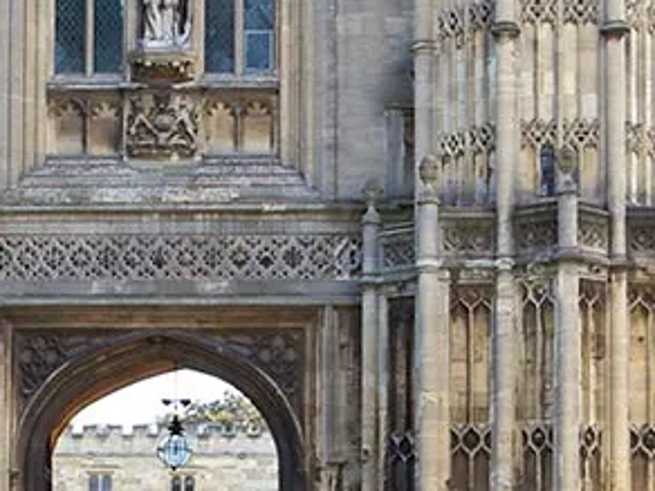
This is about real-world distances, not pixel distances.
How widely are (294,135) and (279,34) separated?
3.45 feet

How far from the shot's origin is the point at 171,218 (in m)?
33.8

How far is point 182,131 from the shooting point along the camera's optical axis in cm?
3412

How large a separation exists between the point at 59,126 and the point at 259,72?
6.76ft

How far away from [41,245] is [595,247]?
5.47 metres

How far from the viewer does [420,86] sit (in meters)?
33.2

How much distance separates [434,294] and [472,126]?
1.64 metres

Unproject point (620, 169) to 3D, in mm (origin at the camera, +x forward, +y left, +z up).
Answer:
(32398, -2702, 710)

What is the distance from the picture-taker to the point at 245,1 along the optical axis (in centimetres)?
3463

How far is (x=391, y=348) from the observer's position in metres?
33.3

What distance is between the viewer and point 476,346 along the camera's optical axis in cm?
3277

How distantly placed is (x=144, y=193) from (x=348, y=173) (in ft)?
6.57

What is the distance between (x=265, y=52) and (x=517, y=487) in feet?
17.3

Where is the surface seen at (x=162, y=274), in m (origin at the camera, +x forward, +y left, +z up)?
(33.73, 1.60, -0.29)

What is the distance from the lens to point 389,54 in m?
33.9

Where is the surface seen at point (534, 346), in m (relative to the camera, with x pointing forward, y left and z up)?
(32.53, -1.92, -0.94)

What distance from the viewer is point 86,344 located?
34437 mm

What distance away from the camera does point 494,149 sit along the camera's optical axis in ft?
107
